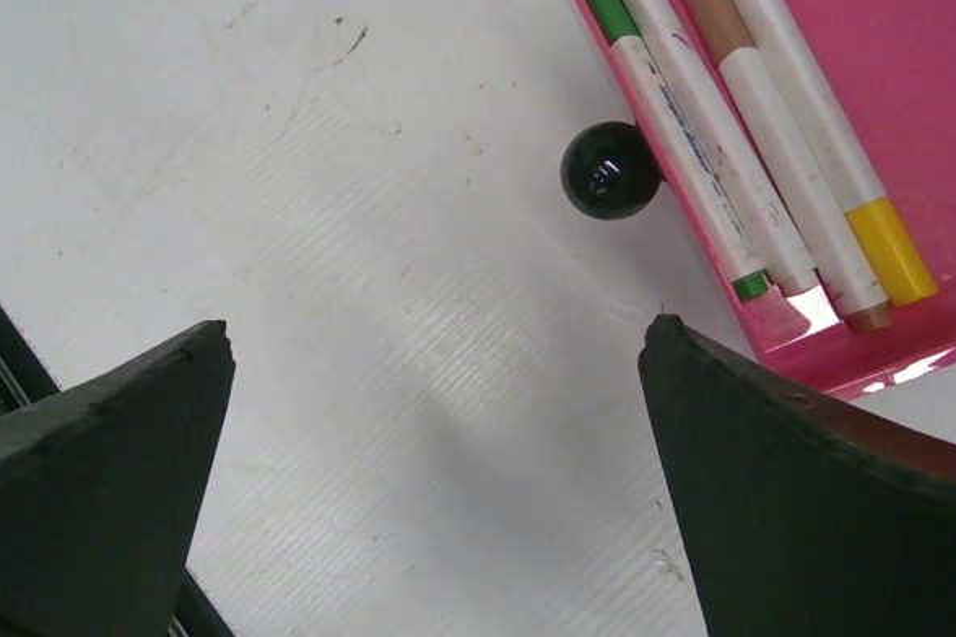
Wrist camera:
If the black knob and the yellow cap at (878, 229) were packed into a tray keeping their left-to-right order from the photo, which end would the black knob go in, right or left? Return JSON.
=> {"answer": "left"}
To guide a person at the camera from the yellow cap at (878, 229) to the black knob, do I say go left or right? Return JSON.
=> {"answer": "left"}
